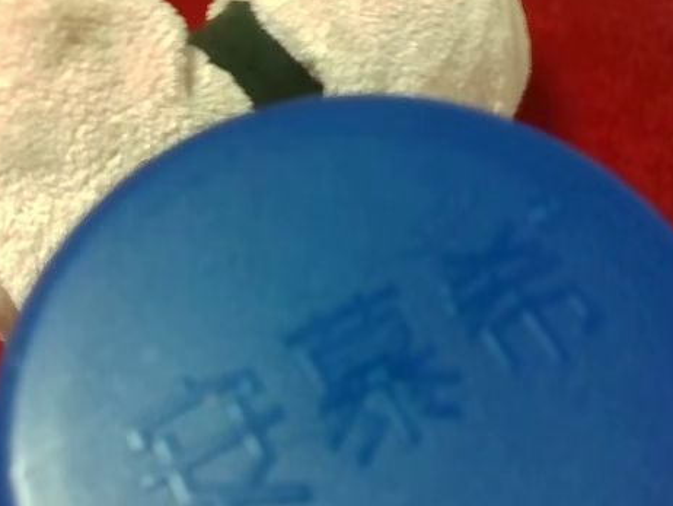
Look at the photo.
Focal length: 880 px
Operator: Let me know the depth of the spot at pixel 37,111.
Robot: 191 mm.
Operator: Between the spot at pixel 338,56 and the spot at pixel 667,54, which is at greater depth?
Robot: The spot at pixel 667,54.
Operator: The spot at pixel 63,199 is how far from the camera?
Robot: 197 mm.
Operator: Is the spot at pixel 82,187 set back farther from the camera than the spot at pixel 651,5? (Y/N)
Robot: N.
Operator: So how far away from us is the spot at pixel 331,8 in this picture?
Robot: 224 mm.
